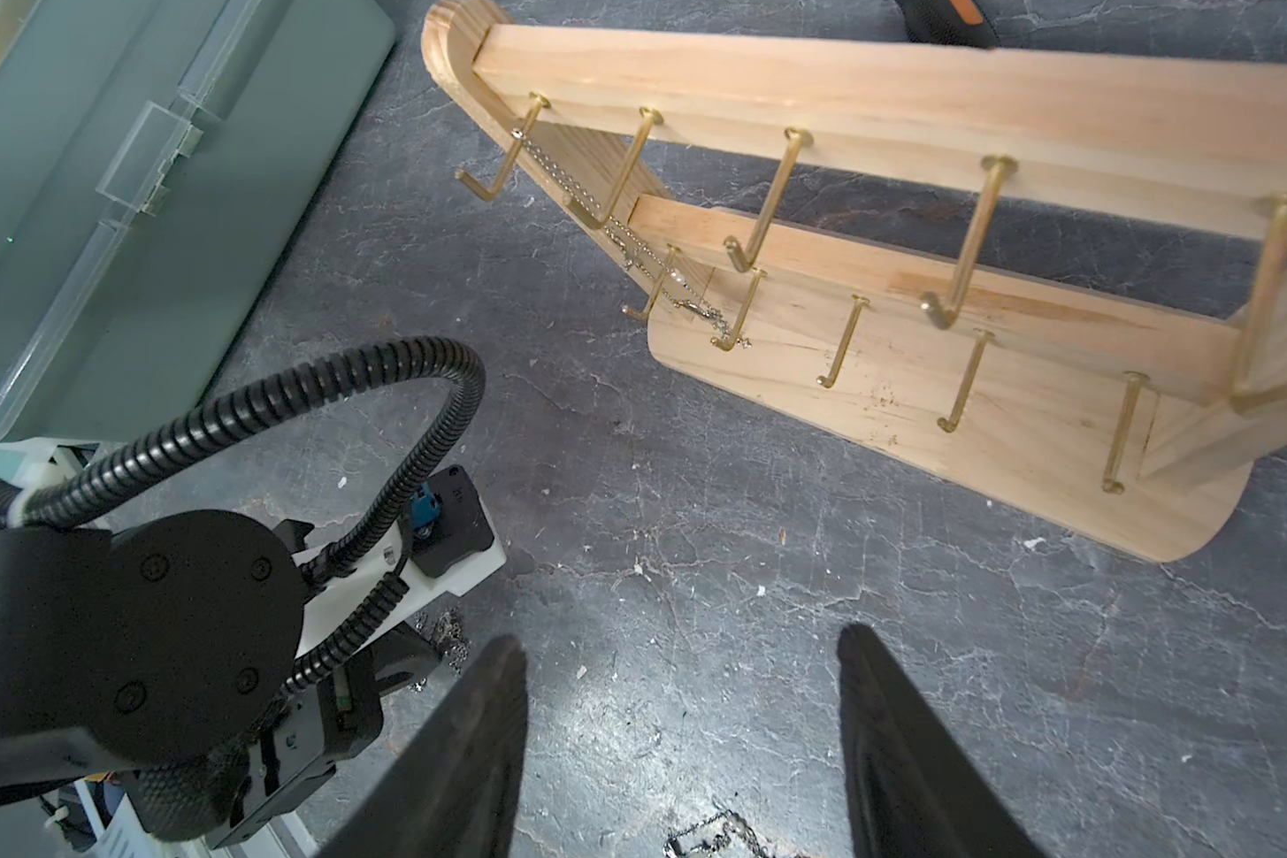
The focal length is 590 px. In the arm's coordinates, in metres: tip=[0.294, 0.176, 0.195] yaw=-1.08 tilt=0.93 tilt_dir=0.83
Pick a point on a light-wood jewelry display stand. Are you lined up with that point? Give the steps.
Light-wood jewelry display stand: at (945, 99)
Going straight down, the gripper lands at: (859, 642)
Error right in the picture ≈ 0.054 m
Error up in the picture ≈ 0.096 m
Picture right, in the arm's axes = (cos(yaw), sin(yaw)) = (cos(-1.08), sin(-1.08)) = (0.471, -0.882)
Picture up, in the arm's axes = (-sin(yaw), cos(yaw)) = (0.882, 0.471)
Move = error right × picture right + error up × picture up = 0.054 × (0.471, -0.882) + 0.096 × (0.882, 0.471) = (0.110, -0.002) m
New position = tip + move = (0.294, 0.176) + (0.110, -0.002) = (0.404, 0.174) m
Distance to move = √(0.110² + (-0.002)²) = 0.110 m
Lined up (within 0.02 m)? 0.110 ≥ 0.02, so no
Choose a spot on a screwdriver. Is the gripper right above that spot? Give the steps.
Screwdriver: at (935, 2)
Going straight down, the gripper lands at: (859, 642)
Error right in the picture ≈ 0.073 m
Error up in the picture ≈ 0.270 m
Picture right, in the arm's axes = (cos(yaw), sin(yaw)) = (cos(-1.08), sin(-1.08)) = (0.471, -0.882)
Picture up, in the arm's axes = (-sin(yaw), cos(yaw)) = (0.882, 0.471)
Move = error right × picture right + error up × picture up = 0.073 × (0.471, -0.882) + 0.270 × (0.882, 0.471) = (0.273, 0.063) m
New position = tip + move = (0.294, 0.176) + (0.273, 0.063) = (0.567, 0.239) m
Distance to move = √(0.273² + 0.063²) = 0.280 m
Lined up (within 0.02 m)? 0.280 ≥ 0.02, so no
